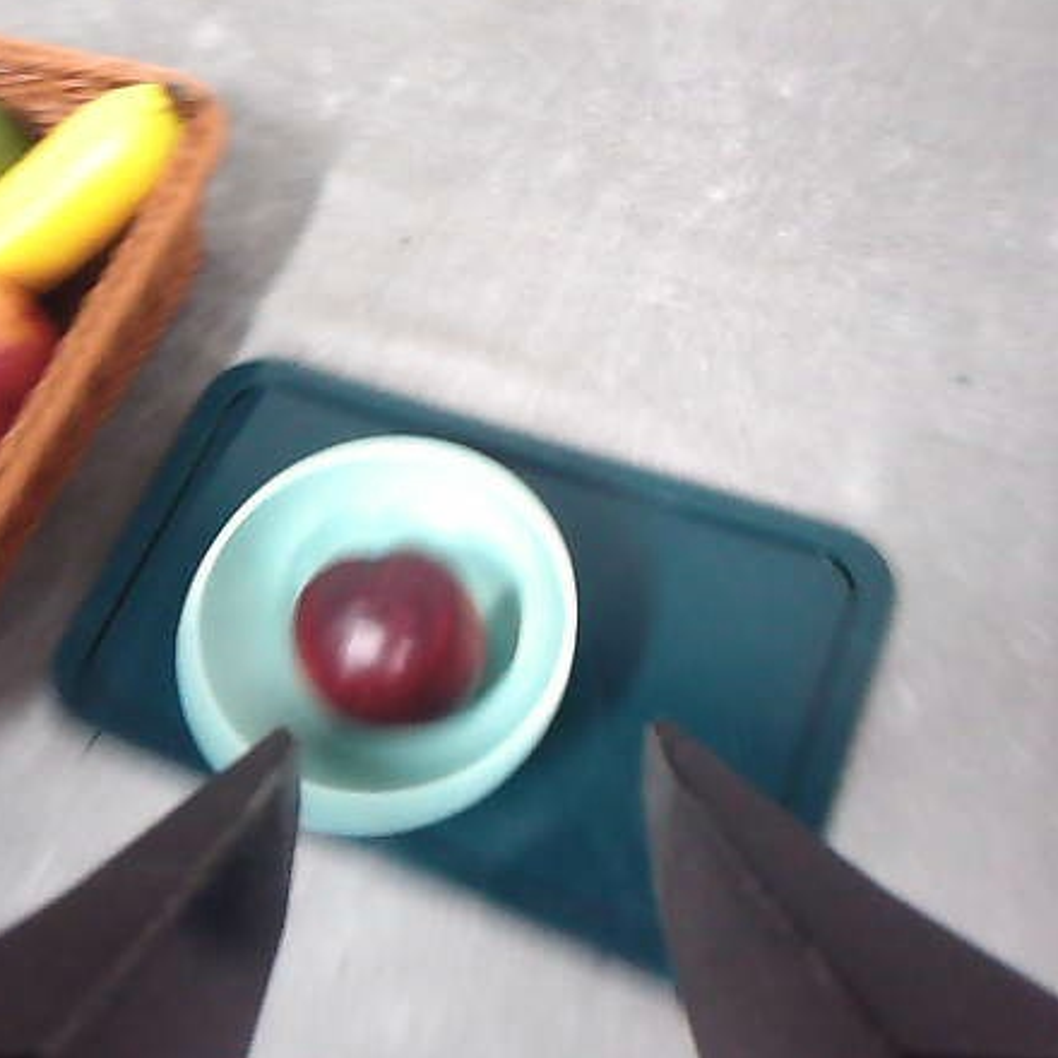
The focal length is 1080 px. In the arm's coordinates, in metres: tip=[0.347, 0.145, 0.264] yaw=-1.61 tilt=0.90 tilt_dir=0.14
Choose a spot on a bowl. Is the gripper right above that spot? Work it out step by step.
Bowl: at (239, 611)
Spot straight below the gripper: (626, 981)
Error right in the image ≈ -0.114 m
Error up in the image ≈ 0.105 m
Image right, in the arm's axes = (cos(yaw), sin(yaw)) = (cos(-1.61), sin(-1.61)) = (-0.039, -0.999)
Image up, in the arm's axes = (-sin(yaw), cos(yaw)) = (0.999, -0.039)
Move = error right × image right + error up × image up = -0.114 × (-0.039, -0.999) + 0.105 × (0.999, -0.039) = (0.109, 0.110) m
Goal = tip + move = (0.347, 0.145) + (0.109, 0.110) = (0.456, 0.255) m
Distance to move = √(0.109² + 0.110²) = 0.155 m
Lined up (within 0.02 m)? 0.155 ≥ 0.02, so no
